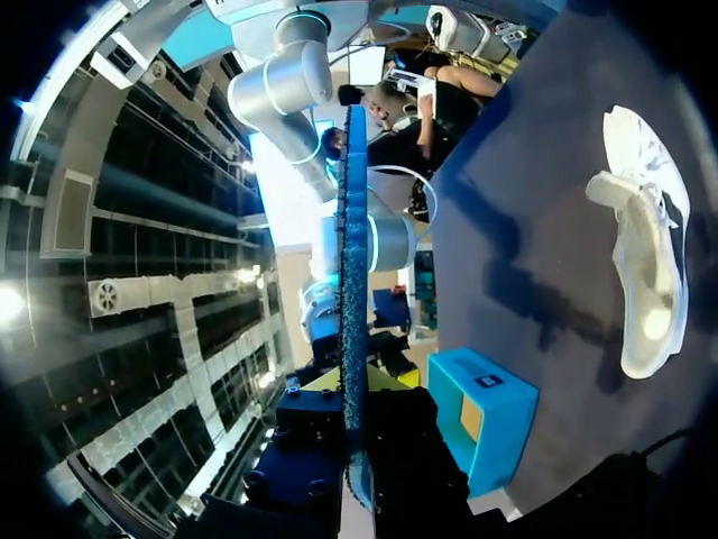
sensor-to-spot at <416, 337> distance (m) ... 1.83
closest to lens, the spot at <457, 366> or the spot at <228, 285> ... spot at <457, 366>
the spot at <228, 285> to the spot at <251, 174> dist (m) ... 3.17
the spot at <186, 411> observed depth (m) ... 3.13
